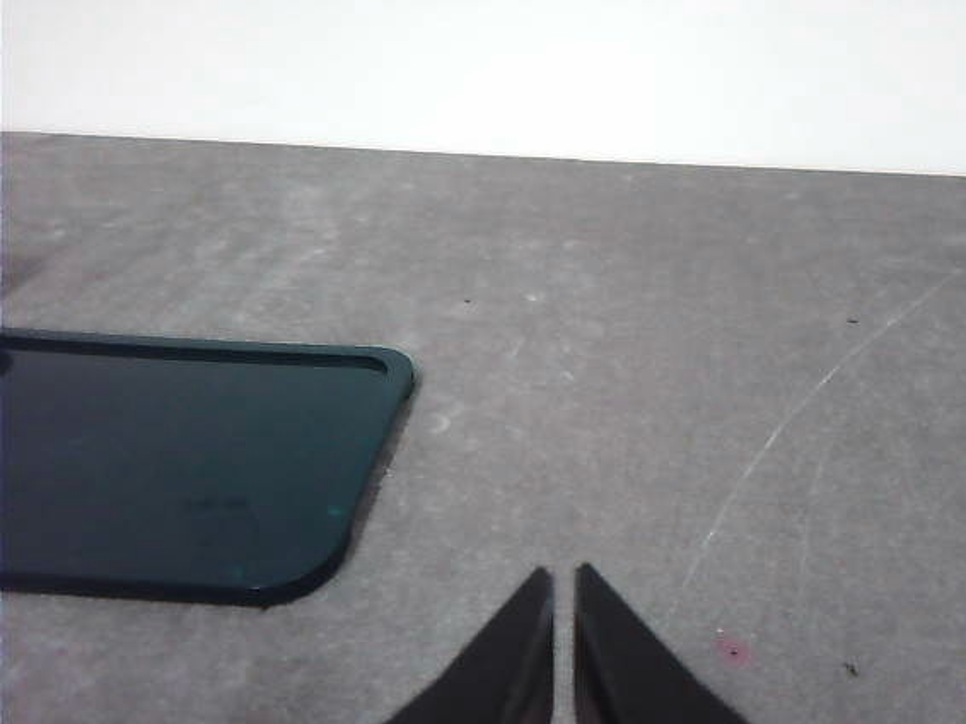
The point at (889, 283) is 0.0 cm above the table.
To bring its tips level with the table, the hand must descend 11.4 cm.
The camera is 20.8 cm above the table.
